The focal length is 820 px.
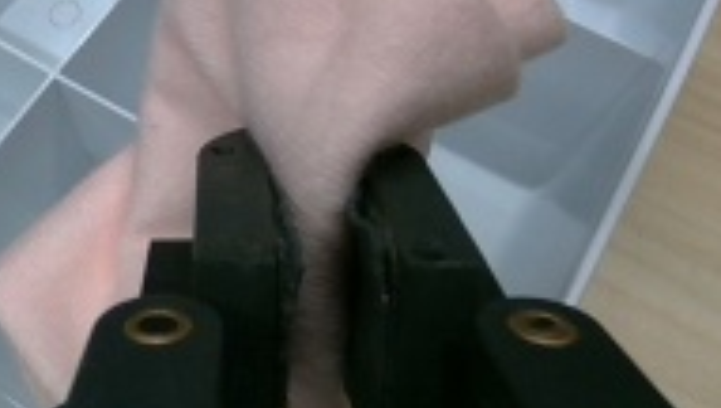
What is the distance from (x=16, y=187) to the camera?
201 millimetres

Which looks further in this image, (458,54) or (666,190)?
(666,190)

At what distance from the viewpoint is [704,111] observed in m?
0.274

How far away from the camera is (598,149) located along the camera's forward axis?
0.705 feet

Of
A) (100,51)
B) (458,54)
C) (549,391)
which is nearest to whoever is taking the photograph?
(549,391)

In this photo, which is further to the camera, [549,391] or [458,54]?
[458,54]

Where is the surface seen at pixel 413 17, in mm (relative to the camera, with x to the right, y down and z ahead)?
(5, -19, 84)

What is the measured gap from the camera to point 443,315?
77mm

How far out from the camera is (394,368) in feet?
0.255

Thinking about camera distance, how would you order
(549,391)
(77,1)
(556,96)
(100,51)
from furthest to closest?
1. (77,1)
2. (556,96)
3. (100,51)
4. (549,391)

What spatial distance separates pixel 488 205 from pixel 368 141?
16.7 cm

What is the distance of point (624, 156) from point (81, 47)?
128 mm

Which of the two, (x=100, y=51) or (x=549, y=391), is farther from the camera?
(x=100, y=51)

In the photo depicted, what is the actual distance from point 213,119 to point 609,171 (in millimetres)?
110

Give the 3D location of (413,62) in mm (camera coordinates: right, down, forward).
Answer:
(5, -15, 86)

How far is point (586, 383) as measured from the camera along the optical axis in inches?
2.60

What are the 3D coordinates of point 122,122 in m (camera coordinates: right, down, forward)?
(-0.058, -0.020, 0.194)

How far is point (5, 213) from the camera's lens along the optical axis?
0.666ft

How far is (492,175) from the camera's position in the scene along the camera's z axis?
10.13 inches

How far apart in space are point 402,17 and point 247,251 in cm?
2.9

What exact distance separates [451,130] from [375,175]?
17.0 centimetres

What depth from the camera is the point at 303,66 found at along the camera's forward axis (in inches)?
3.53

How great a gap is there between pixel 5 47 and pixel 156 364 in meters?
0.159
